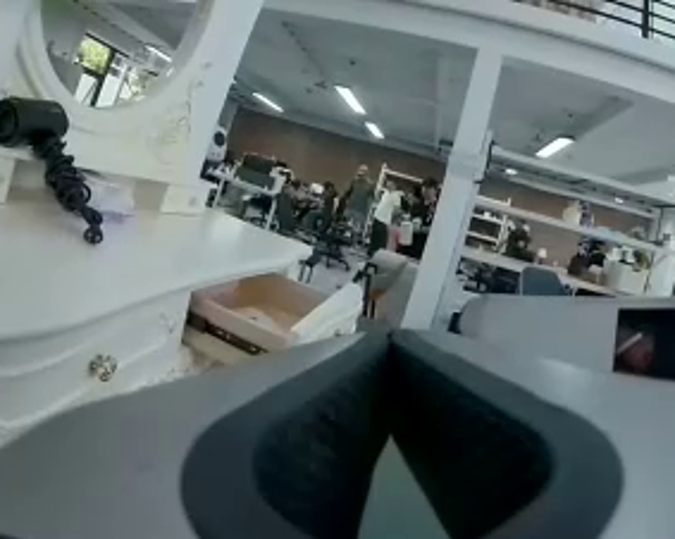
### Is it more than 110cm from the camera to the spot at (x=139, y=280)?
No

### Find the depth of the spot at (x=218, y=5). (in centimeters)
77.1

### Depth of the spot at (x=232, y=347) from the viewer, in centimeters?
61.4

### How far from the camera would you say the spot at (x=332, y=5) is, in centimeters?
251.6

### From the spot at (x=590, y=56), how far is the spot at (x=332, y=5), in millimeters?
2263

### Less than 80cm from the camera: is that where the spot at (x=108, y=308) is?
Yes

